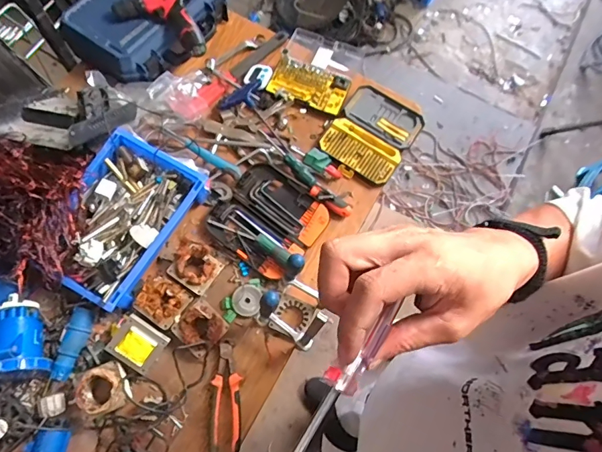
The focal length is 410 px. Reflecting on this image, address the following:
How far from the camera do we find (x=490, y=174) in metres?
2.02

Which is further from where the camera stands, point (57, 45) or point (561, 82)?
point (561, 82)

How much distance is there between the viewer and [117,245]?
0.80 metres

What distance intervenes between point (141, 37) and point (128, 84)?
5.30 inches

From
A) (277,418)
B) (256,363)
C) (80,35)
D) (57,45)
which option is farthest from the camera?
(277,418)

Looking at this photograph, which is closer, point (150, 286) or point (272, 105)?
point (150, 286)

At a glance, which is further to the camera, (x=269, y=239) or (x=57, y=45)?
(x=57, y=45)

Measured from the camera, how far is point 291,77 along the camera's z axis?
3.416 feet

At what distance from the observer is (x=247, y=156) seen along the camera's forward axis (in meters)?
0.96

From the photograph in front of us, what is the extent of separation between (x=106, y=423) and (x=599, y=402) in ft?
2.50

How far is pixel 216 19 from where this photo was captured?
1.07 m

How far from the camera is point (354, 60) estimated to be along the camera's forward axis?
115.2 cm

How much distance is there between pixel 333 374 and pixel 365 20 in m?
2.32

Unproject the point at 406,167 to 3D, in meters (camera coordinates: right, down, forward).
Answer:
(0.503, -0.276, 1.957)

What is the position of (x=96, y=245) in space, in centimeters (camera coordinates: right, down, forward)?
(-38.0, 3.6, 76.4)

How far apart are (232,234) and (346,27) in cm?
177.4

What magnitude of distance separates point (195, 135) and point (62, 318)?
47.8cm

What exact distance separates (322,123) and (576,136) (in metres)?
1.71

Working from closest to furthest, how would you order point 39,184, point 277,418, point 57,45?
1. point 39,184
2. point 57,45
3. point 277,418

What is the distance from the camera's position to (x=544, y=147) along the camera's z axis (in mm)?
2085

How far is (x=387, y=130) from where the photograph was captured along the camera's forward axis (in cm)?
101.9

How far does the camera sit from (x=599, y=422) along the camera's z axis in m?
0.23

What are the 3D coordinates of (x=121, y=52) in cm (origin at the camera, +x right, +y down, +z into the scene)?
(-40.6, -39.1, 92.6)
